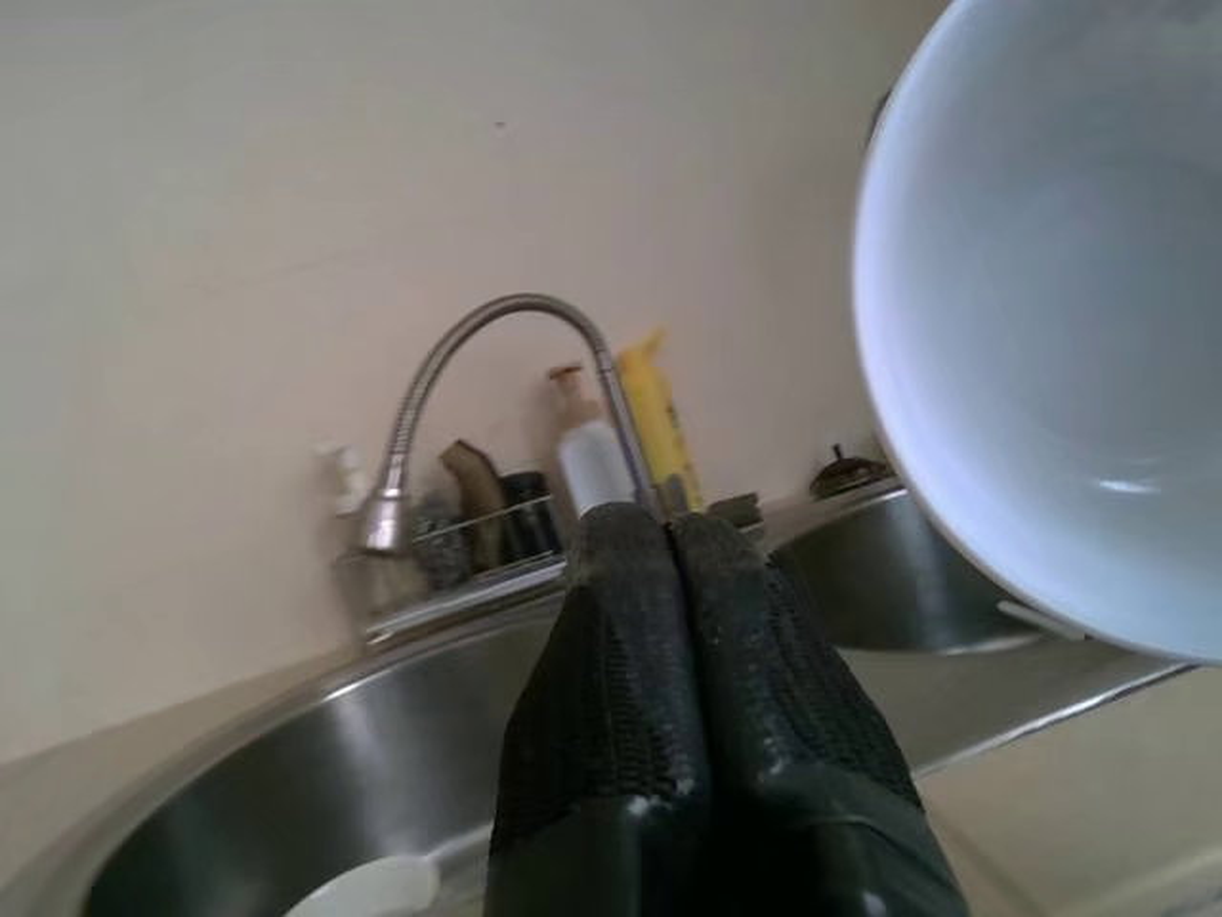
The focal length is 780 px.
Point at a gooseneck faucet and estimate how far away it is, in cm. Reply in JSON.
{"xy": [384, 533], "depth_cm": 46.3}
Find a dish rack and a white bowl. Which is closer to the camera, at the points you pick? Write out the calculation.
Dish rack: at (392, 602), depth: about 65.7 cm
White bowl: at (1037, 258), depth: about 15.3 cm
Comparison: 15.3 < 65.7
Closer: white bowl
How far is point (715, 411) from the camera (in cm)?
76.4
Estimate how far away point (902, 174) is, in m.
0.132
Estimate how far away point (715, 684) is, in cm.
6.5
